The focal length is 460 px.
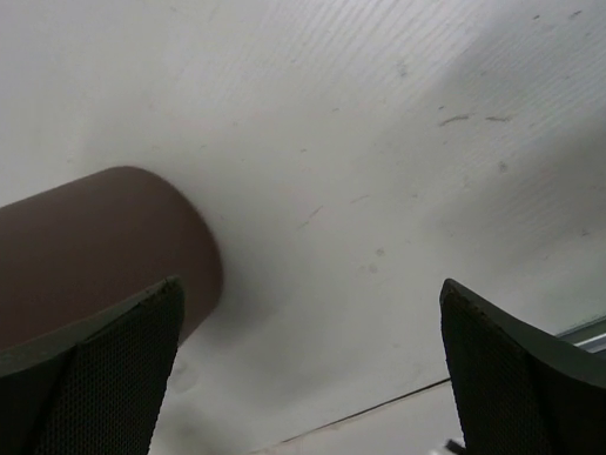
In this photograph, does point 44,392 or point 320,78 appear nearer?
point 44,392

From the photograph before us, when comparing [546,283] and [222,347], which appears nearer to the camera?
[546,283]

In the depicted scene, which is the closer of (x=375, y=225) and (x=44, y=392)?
(x=44, y=392)

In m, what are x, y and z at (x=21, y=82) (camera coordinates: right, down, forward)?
(-0.243, -0.125, 0.412)

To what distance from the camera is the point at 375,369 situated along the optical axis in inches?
14.35

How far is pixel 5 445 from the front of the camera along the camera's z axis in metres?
0.071

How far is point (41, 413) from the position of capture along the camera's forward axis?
3.11 inches

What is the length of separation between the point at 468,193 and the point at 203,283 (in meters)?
0.215

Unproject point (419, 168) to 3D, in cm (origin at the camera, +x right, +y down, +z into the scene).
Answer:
(6.8, -3.4, 26.6)

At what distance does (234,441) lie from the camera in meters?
0.540

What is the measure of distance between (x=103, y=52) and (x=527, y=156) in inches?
11.85

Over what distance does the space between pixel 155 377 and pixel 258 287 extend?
25.9 centimetres

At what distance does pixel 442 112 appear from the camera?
244mm

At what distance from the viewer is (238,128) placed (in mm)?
318

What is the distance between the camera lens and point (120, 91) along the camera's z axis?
1.172ft

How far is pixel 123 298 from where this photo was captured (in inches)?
11.69

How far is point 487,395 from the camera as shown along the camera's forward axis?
9.9cm

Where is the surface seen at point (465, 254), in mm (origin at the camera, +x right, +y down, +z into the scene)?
(100, 17, 277)

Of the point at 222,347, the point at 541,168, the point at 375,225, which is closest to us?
the point at 541,168

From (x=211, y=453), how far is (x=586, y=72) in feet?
1.895

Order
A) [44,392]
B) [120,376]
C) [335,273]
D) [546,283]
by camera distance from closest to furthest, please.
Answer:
[44,392] < [120,376] < [546,283] < [335,273]

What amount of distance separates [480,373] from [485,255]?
0.596 feet

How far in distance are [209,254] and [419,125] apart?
203mm
